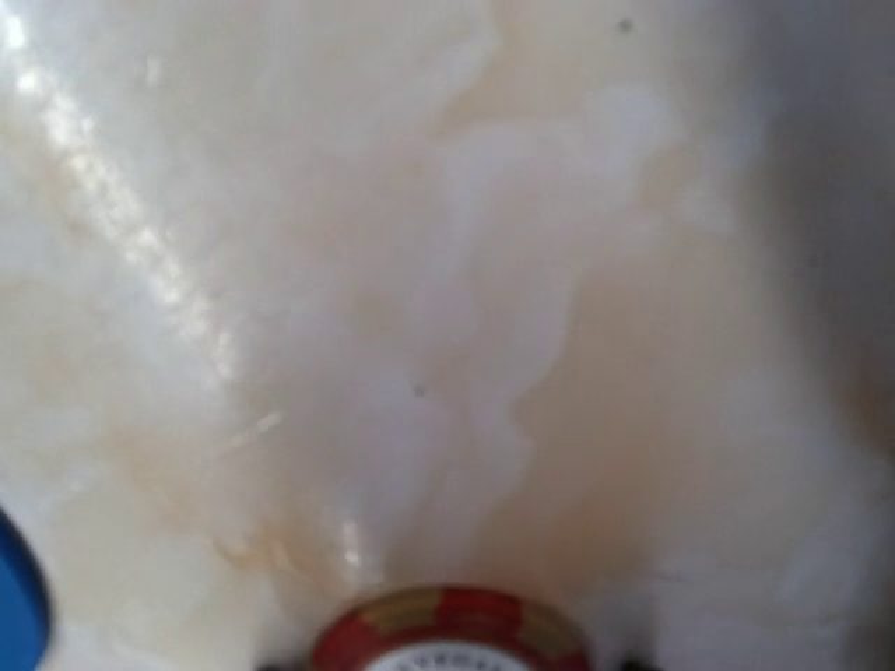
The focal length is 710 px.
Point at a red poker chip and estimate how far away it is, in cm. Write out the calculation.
Position in the image: (430, 628)
Edge pixels: (327, 628), (575, 628)
Apparent size = 575 - 327 = 248 px
Physical size: about 3.2 cm
Depth = focal length * physical size / apparent size = 710 * 3.2 / 248 = 9.2 cm
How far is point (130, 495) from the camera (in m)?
0.081
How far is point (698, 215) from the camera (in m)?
0.069
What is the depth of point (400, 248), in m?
0.070
